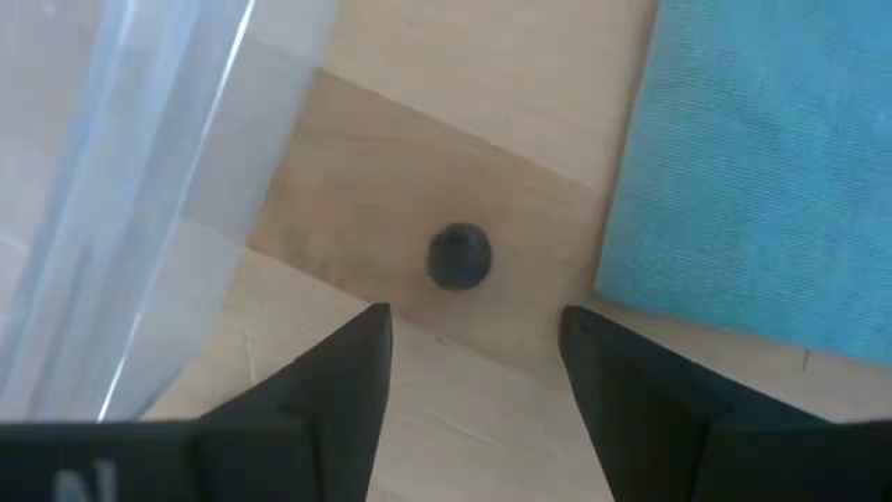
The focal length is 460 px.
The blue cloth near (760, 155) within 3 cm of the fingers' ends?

no

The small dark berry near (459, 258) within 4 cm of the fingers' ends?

yes

